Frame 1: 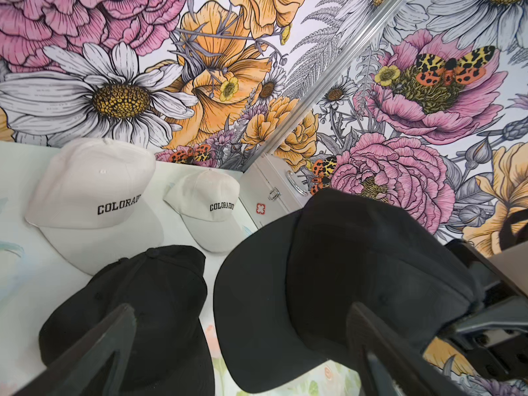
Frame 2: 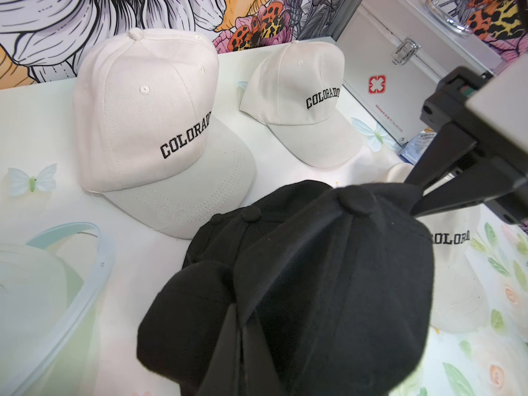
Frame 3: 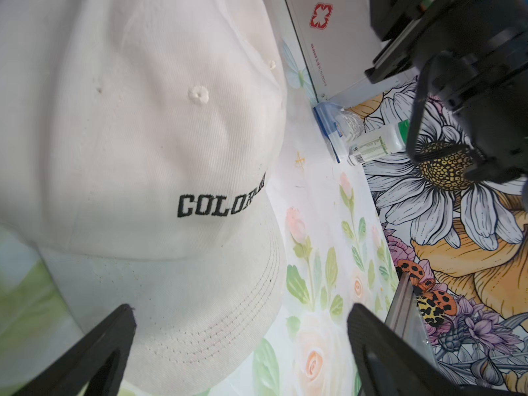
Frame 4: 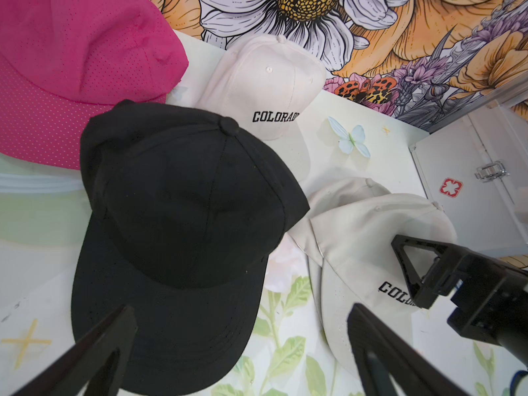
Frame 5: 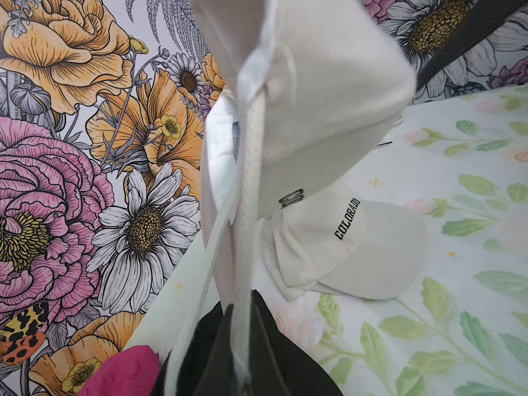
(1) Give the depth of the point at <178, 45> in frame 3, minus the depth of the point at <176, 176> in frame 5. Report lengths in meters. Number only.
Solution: -0.504
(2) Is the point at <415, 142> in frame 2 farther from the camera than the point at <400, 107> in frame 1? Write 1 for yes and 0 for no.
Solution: 0
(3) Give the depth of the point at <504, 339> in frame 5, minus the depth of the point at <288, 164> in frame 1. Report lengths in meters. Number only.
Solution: -0.611
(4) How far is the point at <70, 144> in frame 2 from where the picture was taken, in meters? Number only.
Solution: 0.239
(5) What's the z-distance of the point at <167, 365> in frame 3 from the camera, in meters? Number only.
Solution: 0.138
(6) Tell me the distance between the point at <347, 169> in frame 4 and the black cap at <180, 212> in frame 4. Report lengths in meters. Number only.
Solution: 0.378
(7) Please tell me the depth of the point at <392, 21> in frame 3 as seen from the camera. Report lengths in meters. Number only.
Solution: 0.179
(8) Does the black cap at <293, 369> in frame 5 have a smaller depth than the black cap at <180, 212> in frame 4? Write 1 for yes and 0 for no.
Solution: 0
